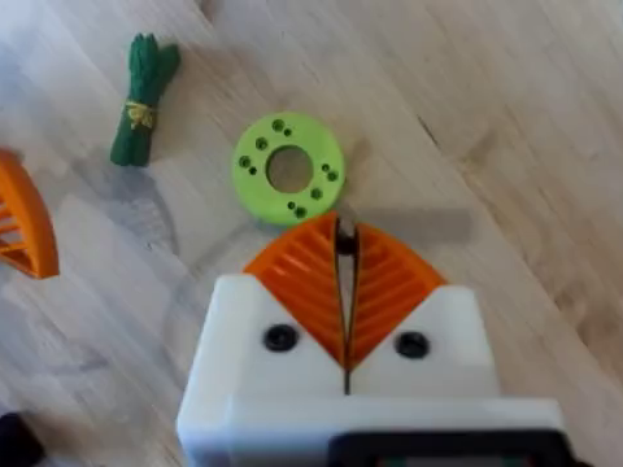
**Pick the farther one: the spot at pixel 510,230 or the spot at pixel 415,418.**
The spot at pixel 510,230.

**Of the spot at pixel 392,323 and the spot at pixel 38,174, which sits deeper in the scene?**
The spot at pixel 38,174.

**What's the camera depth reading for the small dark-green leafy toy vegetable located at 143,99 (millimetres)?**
Roughly 367 mm.

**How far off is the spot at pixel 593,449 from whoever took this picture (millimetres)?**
Roughly 417 mm.

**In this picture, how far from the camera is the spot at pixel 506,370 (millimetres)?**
Roughly 409 mm.

